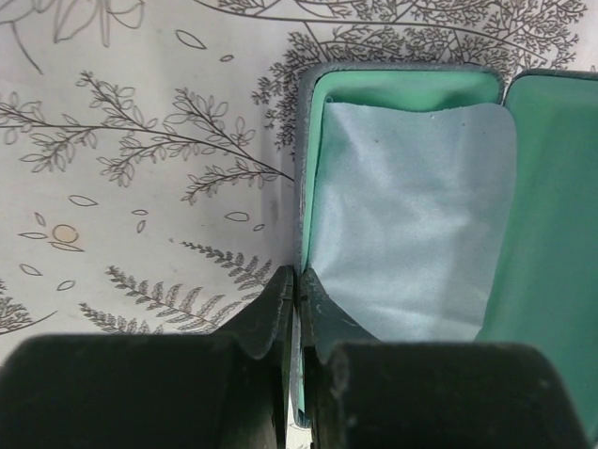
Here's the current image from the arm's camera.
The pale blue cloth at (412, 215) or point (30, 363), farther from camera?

pale blue cloth at (412, 215)

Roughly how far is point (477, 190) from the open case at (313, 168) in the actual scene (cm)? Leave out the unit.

6.4

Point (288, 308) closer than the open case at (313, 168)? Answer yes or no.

Yes

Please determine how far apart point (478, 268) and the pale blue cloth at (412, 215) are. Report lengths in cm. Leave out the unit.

3.9

